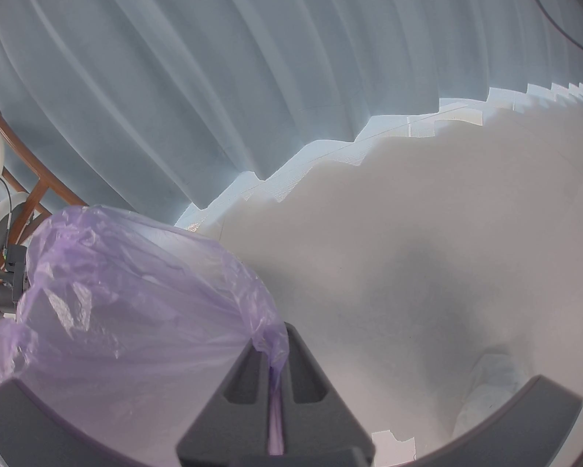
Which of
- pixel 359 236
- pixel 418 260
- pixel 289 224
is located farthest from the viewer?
pixel 289 224

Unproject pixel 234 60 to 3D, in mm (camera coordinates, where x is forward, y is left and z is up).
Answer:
(276, 104, 332)

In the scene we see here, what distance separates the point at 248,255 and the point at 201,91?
1.085 ft

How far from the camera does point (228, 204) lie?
0.518m

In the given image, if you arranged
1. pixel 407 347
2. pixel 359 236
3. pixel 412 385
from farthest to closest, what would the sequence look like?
pixel 359 236 → pixel 407 347 → pixel 412 385

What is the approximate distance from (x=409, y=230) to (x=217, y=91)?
0.394 metres

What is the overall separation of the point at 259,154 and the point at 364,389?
0.441 metres

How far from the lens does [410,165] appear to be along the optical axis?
0.980 feet

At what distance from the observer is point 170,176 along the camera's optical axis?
1.358 ft

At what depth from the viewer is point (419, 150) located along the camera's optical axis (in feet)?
1.009

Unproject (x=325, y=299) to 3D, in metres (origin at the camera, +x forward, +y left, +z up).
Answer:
(0.237, -0.045, -0.085)

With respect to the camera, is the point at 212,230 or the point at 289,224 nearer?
the point at 289,224

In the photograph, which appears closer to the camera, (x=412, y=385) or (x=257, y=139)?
(x=412, y=385)

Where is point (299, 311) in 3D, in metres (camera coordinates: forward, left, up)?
(0.242, -0.011, -0.104)

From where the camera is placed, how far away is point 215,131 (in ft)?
1.348

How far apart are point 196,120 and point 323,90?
0.996 ft

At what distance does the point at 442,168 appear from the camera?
26.1cm

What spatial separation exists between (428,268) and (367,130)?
0.384 metres

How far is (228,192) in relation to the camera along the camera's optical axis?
53.1 cm

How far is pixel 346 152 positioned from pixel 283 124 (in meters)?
0.160

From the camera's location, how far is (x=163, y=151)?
36.4 centimetres

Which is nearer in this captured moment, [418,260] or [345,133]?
[418,260]

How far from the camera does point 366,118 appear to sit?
1.346ft
